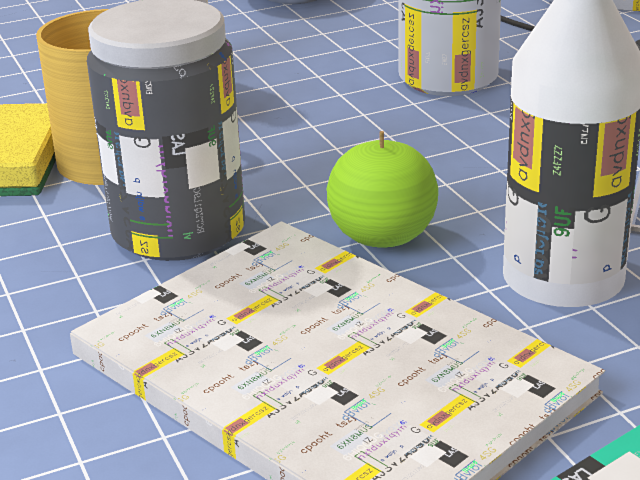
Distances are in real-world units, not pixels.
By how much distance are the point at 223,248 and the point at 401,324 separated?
0.150m

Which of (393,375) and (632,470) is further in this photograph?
(393,375)

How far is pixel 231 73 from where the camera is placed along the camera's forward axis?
0.721 m

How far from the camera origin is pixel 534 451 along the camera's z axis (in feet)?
1.933

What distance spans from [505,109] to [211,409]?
412 mm

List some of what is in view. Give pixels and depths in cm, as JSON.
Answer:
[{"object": "jar", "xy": [167, 127], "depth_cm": 70.1}]

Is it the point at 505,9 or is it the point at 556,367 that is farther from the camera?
the point at 505,9

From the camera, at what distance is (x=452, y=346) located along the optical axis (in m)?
0.641

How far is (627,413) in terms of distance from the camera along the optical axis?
0.611m

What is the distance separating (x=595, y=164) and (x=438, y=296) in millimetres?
110

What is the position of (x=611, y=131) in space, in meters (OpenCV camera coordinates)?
(0.150, -0.056, 0.642)

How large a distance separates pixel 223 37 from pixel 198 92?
0.038m

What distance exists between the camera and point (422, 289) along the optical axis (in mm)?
688

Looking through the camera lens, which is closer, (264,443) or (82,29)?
(264,443)

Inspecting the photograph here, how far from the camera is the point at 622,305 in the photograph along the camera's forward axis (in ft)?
2.274

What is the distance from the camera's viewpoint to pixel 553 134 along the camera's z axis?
2.116 feet

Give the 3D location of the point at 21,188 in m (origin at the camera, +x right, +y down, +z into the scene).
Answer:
(-0.198, -0.034, 0.828)

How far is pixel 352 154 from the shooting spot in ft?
2.418
